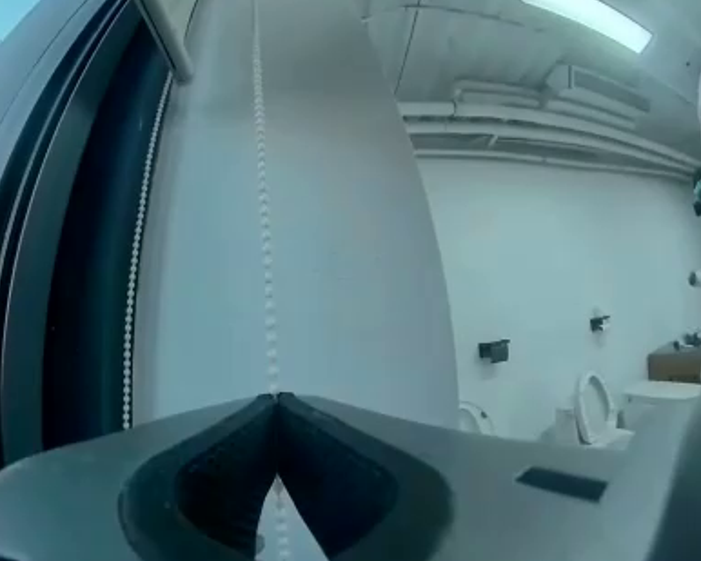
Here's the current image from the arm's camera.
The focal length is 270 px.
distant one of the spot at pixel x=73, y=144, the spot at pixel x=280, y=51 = The spot at pixel x=280, y=51.
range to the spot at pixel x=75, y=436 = 10.3cm.
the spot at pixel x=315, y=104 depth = 21.5cm.
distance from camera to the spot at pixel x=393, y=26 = 123.2cm.
